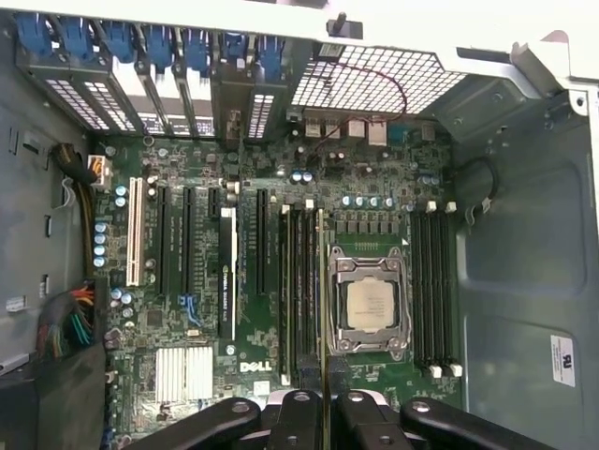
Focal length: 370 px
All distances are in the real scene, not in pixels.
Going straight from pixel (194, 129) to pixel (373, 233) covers 180 millimeters.
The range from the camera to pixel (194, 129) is 298 millimeters.
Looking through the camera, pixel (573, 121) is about 233 millimeters away.
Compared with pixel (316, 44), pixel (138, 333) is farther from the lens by 99 millimeters.
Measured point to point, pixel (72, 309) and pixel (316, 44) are 226 millimeters apart.
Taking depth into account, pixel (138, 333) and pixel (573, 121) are 345 millimeters apart.
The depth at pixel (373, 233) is 341 millimeters.
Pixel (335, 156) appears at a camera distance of 334 millimeters.
